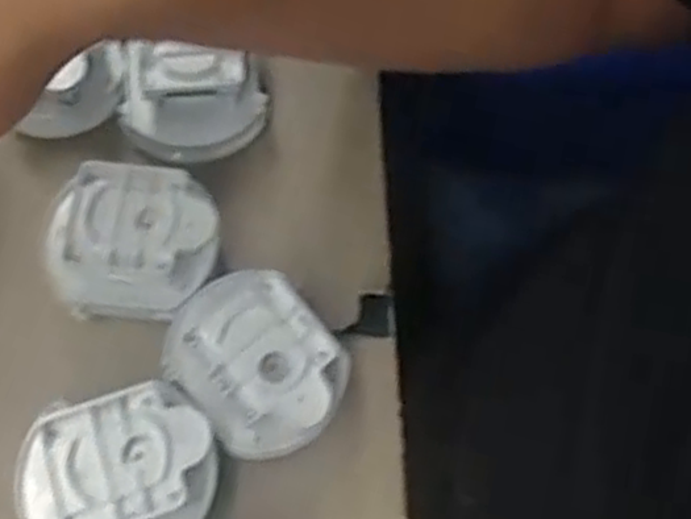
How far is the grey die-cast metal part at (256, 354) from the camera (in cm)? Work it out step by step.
Opposite edges: (197, 292), (316, 440)
Real span ~ 7.4 cm
Span in the image = sqrt((316 - 197)**2 + (440 - 292)**2) = 190 px
Focal length ~ 940 px
Depth = focal length * real span / span in the image = 940 * 7.4 / 190 = 36.6 cm
